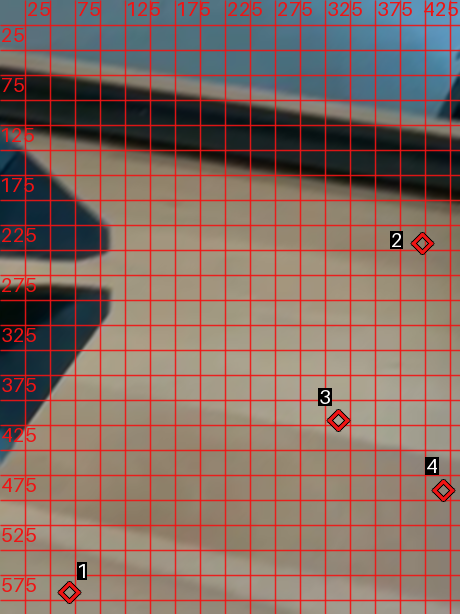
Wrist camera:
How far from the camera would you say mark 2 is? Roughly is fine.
roughly 294 mm

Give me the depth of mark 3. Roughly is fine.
roughly 280 mm

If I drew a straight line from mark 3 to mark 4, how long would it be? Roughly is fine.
roughly 43 mm

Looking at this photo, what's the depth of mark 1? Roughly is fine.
roughly 271 mm

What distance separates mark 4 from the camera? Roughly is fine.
roughly 275 mm

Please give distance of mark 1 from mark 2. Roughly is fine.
roughly 184 mm

